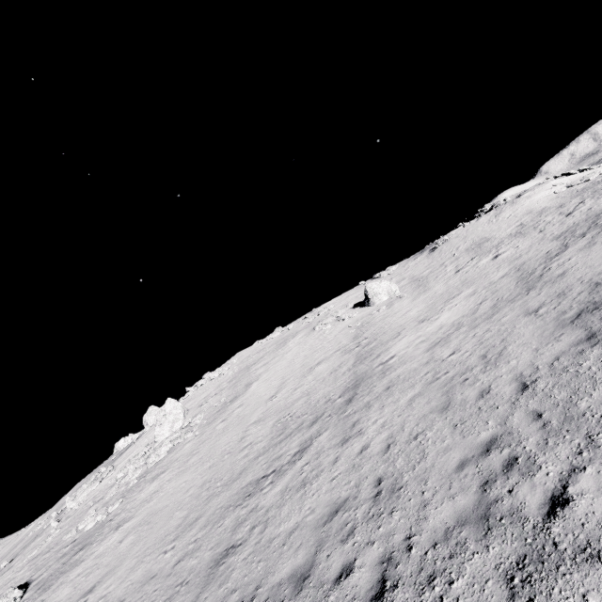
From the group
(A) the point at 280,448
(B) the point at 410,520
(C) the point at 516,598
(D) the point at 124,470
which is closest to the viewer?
(C) the point at 516,598

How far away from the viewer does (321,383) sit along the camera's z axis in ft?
62.6

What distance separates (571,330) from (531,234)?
1731 centimetres

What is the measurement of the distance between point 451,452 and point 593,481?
9.36ft

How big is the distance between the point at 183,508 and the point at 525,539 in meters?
14.7

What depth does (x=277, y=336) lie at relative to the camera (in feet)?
131

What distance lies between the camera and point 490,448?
6652 millimetres

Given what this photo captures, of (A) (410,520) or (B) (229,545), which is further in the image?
(B) (229,545)

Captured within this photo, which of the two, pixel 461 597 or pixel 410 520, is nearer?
pixel 461 597

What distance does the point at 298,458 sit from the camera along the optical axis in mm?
12180

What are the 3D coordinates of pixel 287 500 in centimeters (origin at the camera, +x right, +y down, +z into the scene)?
(-45, 659, 993)

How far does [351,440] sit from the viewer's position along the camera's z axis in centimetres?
1097

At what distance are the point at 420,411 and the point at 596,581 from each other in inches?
247

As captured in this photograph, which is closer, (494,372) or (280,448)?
(494,372)

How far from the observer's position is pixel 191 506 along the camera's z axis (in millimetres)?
14094

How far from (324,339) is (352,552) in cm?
2172

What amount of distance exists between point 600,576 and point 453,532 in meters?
2.11

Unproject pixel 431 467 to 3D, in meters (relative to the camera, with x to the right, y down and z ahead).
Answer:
(3.15, 4.01, 7.28)

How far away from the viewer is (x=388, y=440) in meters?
9.55

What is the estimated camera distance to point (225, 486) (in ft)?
45.8

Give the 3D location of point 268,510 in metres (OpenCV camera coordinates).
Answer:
(-1.09, 7.04, 10.12)

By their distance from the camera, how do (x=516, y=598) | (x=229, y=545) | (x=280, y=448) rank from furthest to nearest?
1. (x=280, y=448)
2. (x=229, y=545)
3. (x=516, y=598)

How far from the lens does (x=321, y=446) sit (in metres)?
11.9
